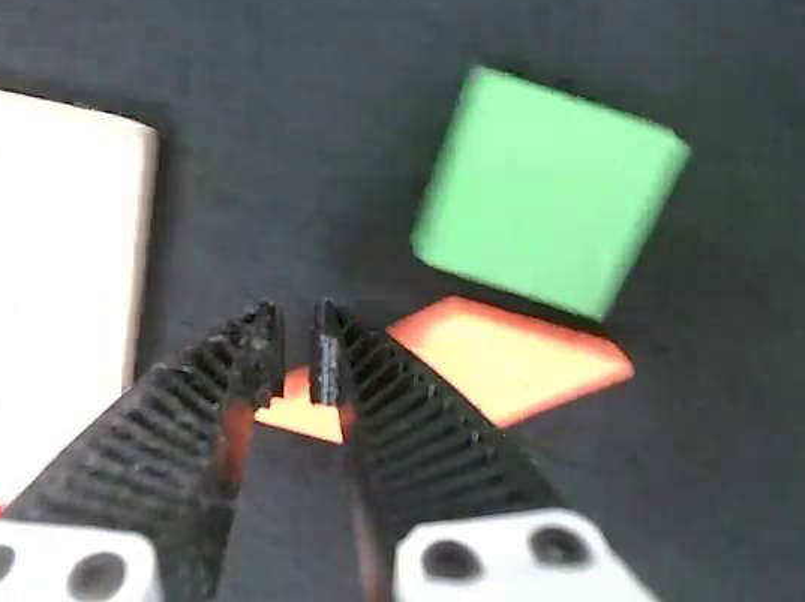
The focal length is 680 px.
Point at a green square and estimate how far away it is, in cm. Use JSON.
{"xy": [552, 183], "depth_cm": 12.1}
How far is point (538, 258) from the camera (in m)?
0.13
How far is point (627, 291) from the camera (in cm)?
13.8
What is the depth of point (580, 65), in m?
0.12
